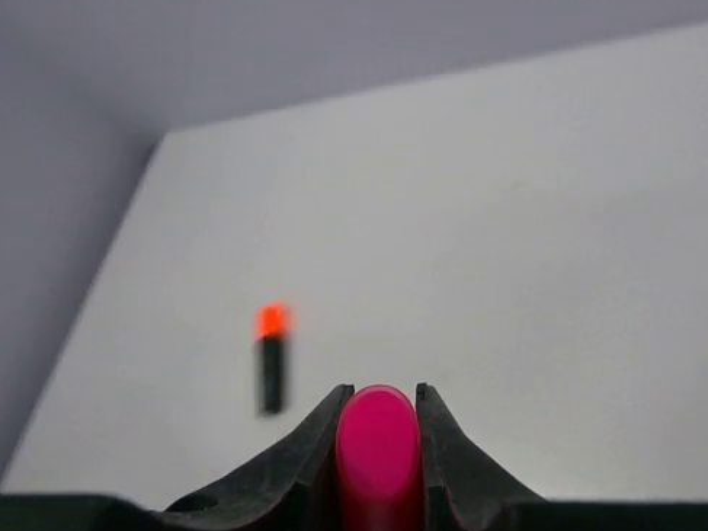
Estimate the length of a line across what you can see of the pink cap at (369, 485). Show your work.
Real span: about 1.2 cm
Endpoints: (340, 487), (421, 484)
Span in pixels = sqrt((421 - 340)^2 + (487 - 484)^2) = 81 px
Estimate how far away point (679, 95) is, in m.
0.43
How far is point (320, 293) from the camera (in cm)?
53.3
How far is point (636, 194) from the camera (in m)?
0.42
